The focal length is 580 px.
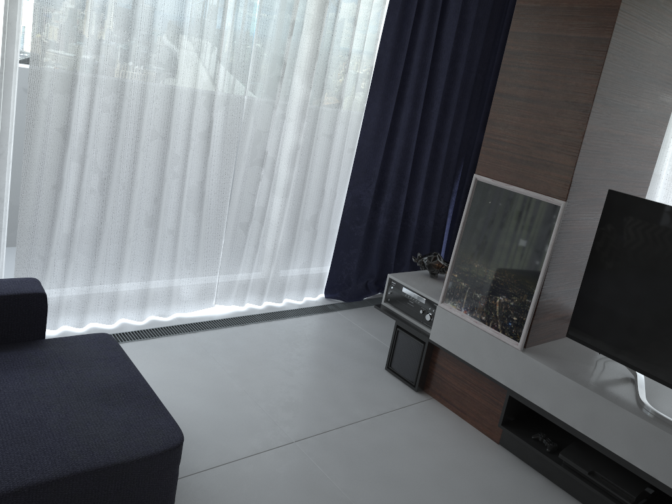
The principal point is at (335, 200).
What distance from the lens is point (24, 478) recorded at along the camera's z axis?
162 cm

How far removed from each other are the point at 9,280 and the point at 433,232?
126 inches

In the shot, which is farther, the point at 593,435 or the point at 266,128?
the point at 266,128

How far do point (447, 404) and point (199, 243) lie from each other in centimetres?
162

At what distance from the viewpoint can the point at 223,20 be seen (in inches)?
120

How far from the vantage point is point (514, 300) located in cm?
266

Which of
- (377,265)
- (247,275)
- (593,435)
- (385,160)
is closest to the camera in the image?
(593,435)

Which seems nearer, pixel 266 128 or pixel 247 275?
pixel 266 128

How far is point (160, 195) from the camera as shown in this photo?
311 centimetres

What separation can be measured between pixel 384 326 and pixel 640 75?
215 cm

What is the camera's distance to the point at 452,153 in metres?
4.56

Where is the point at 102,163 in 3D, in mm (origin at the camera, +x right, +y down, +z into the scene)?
(-1171, -183, 2909)

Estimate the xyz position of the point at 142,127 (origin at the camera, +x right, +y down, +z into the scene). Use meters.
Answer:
(-1.00, -0.37, 2.98)

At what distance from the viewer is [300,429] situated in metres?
2.58

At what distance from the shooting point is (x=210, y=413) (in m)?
2.58

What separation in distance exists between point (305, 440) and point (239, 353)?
773mm

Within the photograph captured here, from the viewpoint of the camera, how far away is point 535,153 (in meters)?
2.62

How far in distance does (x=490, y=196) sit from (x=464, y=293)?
50cm

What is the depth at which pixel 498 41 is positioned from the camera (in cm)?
444

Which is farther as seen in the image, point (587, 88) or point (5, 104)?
point (5, 104)

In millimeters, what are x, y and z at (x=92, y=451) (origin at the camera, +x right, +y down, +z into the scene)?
(-745, 767, 1772)

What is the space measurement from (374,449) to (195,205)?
63.8 inches

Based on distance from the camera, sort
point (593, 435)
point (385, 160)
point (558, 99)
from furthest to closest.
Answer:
point (385, 160) → point (558, 99) → point (593, 435)
